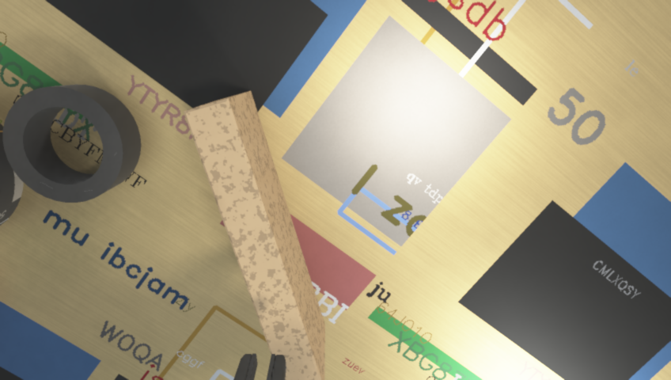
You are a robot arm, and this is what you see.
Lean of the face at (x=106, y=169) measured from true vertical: 90 degrees
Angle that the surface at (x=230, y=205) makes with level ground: 0 degrees
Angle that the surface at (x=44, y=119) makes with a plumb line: 0 degrees
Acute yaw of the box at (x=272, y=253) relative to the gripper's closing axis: 75 degrees
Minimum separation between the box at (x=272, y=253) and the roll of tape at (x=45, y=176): 3.7 centimeters
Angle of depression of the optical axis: 75 degrees
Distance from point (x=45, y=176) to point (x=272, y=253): 10.4 centimeters
